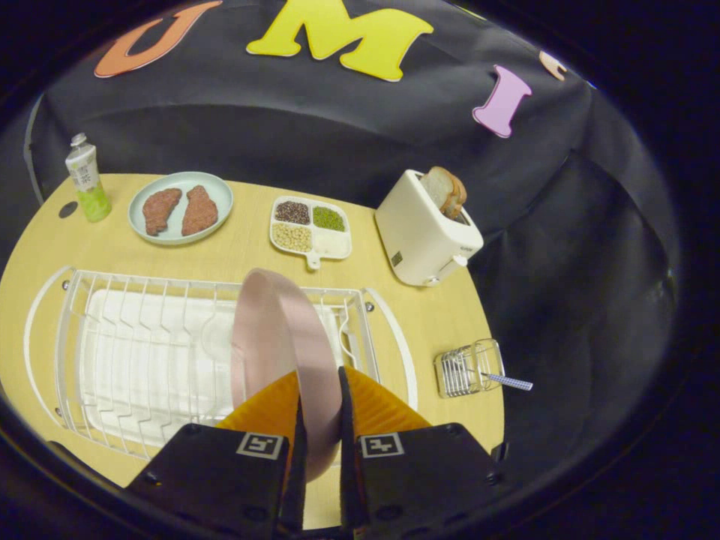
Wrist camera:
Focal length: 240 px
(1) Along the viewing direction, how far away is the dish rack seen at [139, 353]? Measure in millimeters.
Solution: 192 mm
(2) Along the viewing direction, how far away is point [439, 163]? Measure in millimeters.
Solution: 598 mm
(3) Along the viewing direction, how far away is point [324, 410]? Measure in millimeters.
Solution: 86 mm
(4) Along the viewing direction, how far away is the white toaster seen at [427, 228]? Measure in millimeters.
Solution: 387 mm
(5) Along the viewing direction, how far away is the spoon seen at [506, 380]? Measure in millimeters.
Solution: 296 mm
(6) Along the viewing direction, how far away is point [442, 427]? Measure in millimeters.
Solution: 66 mm
